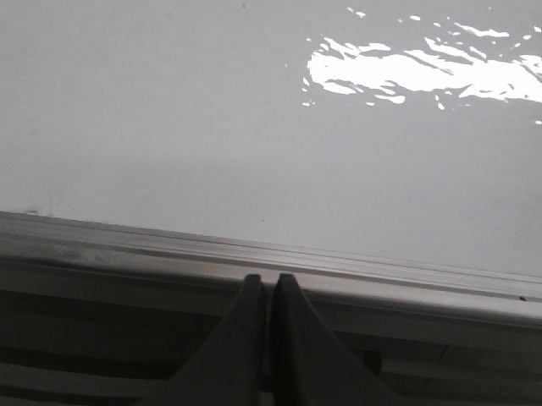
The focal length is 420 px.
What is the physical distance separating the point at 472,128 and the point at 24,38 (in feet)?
0.71

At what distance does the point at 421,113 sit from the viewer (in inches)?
7.81

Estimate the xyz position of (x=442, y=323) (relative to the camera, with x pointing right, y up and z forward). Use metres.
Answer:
(0.073, -0.059, 0.181)

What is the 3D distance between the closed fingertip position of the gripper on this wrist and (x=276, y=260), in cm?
6.9

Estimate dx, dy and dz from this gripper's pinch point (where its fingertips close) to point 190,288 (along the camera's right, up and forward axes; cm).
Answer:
(-3.4, -1.1, 6.3)

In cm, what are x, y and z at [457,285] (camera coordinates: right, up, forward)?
(8.1, -4.3, 18.4)

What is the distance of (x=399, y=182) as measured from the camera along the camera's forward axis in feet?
0.63

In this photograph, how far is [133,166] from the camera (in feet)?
0.63

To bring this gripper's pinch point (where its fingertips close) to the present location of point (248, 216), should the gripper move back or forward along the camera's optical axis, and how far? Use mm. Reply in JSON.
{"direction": "forward", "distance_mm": 74}

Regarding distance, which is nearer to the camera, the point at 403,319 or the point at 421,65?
the point at 403,319

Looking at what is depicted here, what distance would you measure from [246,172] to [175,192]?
0.03 meters

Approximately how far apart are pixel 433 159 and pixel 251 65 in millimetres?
97

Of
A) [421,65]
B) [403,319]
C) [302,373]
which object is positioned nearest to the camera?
[302,373]

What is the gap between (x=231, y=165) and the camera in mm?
194

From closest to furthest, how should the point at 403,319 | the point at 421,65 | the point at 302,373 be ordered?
the point at 302,373, the point at 403,319, the point at 421,65

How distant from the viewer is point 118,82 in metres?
0.20

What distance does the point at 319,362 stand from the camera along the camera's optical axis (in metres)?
0.07

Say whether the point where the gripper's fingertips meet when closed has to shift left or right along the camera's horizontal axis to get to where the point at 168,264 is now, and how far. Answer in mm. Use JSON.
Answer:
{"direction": "left", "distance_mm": 44}

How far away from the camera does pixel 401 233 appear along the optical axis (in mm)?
190

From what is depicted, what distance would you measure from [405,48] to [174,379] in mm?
186

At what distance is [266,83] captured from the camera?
20.0 cm

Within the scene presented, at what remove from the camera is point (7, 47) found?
20.1cm

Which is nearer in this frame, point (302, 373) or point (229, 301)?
point (302, 373)

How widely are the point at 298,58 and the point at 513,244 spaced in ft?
0.43

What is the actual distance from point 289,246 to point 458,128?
97mm

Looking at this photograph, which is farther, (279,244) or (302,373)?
(279,244)

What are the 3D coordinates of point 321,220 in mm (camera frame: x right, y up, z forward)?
(23, -16, 190)
